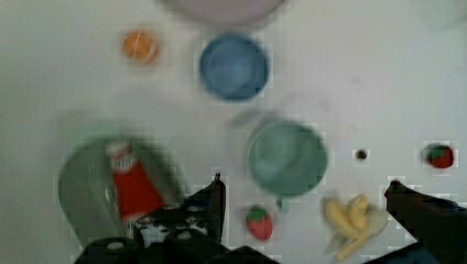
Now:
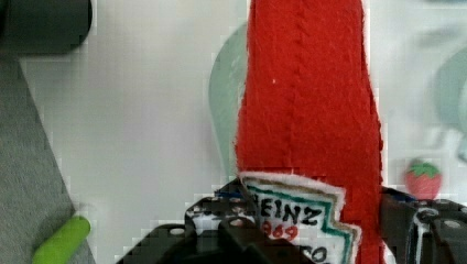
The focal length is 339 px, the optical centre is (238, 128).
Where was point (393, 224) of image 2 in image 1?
on the gripper
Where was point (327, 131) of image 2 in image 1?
out of view
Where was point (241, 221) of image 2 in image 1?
on the gripper
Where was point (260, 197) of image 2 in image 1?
moved
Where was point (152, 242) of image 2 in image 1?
on the gripper
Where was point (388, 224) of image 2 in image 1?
on the gripper
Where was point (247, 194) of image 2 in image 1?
on the gripper
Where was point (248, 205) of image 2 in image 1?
on the gripper
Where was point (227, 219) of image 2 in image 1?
on the gripper
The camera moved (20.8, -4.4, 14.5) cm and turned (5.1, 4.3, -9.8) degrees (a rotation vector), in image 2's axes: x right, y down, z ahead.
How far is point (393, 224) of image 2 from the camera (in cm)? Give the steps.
In image 1: it moves with the camera, so can't triangulate
Depth by eye ≈ 13.6 cm
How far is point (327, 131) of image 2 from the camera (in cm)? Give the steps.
In image 1: out of view, so can't triangulate
Depth by eye ≈ 13.5 cm
